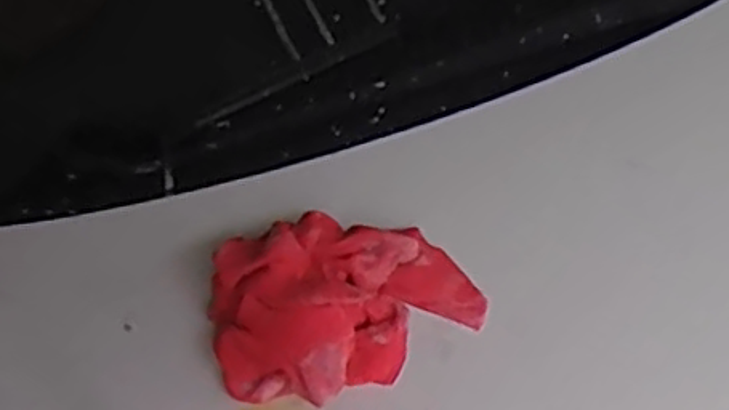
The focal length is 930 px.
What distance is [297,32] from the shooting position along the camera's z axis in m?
0.857

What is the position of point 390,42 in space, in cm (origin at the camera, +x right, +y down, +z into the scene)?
(2.4, -15.1, 86.0)

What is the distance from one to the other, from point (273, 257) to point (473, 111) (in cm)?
25.2

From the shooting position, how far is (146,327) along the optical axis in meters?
0.638

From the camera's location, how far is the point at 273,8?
867 millimetres

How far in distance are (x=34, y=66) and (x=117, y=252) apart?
0.198 m

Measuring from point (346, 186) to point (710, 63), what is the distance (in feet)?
1.254

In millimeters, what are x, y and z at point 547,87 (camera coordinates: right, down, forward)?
(155, -100, 781)

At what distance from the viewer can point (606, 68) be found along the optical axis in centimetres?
80.1

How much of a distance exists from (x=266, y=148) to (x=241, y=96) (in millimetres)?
55

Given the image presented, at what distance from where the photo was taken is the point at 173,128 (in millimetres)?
787

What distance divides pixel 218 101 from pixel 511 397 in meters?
0.373

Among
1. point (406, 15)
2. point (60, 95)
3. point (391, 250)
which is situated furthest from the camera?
point (406, 15)

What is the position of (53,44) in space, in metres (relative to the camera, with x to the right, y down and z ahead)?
(-0.248, -0.128, 0.749)

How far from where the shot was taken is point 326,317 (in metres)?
0.576

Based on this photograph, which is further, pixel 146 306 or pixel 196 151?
pixel 196 151

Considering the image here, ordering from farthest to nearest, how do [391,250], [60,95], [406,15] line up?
[406,15] → [60,95] → [391,250]

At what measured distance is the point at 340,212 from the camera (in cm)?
70.3

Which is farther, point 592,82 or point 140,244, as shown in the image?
point 592,82

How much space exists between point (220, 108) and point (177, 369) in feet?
0.843

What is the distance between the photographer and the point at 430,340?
2.031 feet

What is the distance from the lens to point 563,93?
78.0 centimetres

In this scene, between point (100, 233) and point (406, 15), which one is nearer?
point (100, 233)
